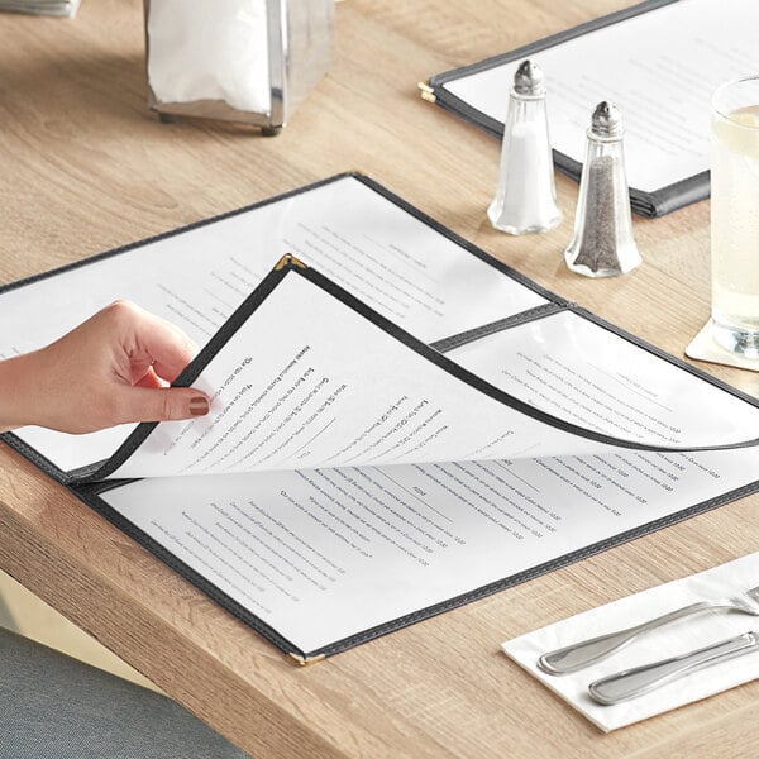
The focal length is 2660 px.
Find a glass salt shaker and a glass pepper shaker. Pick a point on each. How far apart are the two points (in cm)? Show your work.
Glass salt shaker: pixel (525, 160), depth ≈ 153.2 cm
Glass pepper shaker: pixel (604, 204), depth ≈ 148.4 cm
Difference across the image ≈ 5.0 cm
Depth difference = 153.2 - 148.4 = 4.8 cm
Straight-line distance = sqrt(difference across the image^2 + depth difference^2) = sqrt(5.0^2 + 4.8^2) = 6.9 cm
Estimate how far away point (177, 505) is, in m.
1.332
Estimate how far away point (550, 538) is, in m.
1.293
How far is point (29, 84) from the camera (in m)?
1.747
